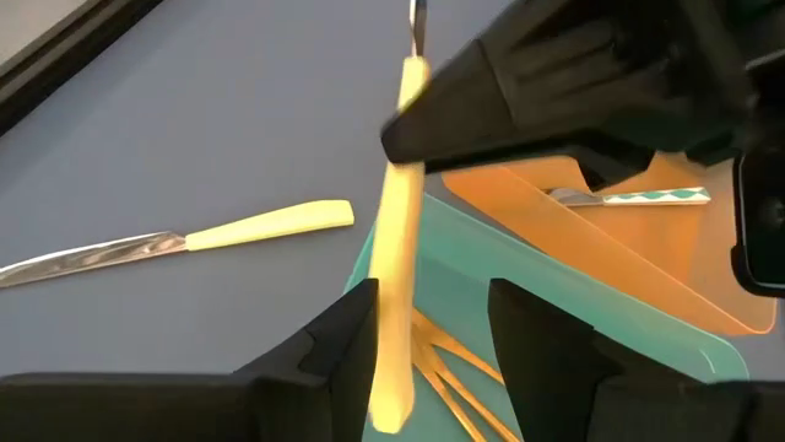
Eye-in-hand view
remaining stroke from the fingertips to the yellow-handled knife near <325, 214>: 16 centimetres
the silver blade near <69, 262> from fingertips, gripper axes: 20 centimetres left, then 4 centimetres down, then 11 centimetres forward
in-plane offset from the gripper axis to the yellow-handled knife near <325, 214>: 6 centimetres left, then 3 centimetres down
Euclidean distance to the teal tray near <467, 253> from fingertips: 17 centimetres
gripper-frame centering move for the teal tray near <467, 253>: 4 centimetres right, then 6 centimetres down
